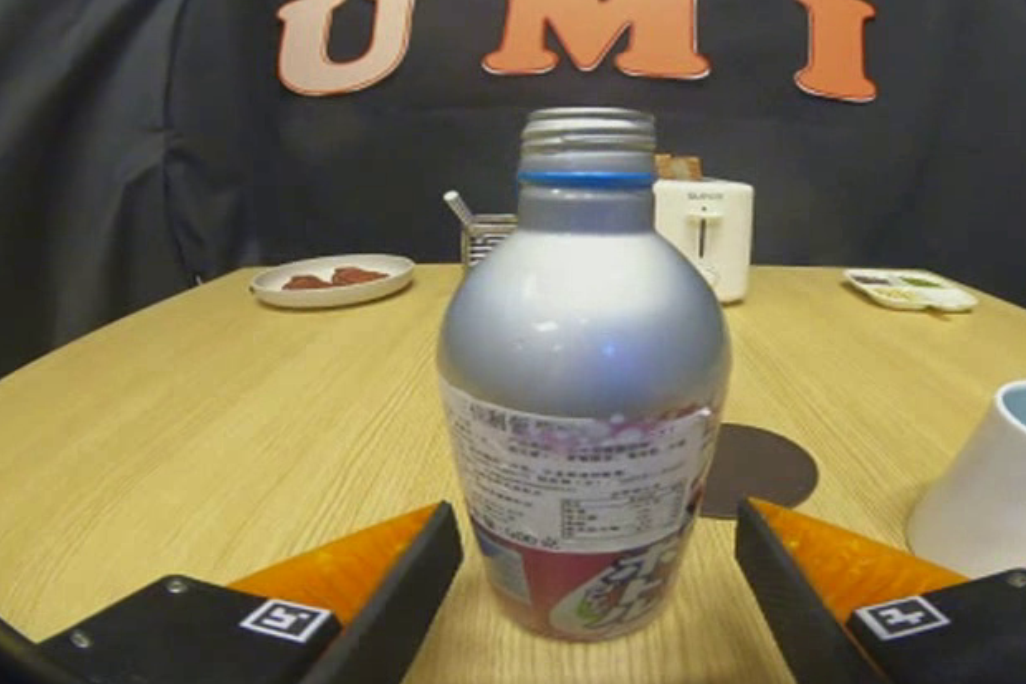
<question>Pushing the dark matt round coaster near 762,467 rightward: does that bring it nearer the image centre?
A. no
B. yes</question>
<answer>A</answer>
<question>If the image were mirrored left to right before planning, on which side, right or left, would the dark matt round coaster near 762,467 appear?
A. right
B. left</question>
<answer>B</answer>
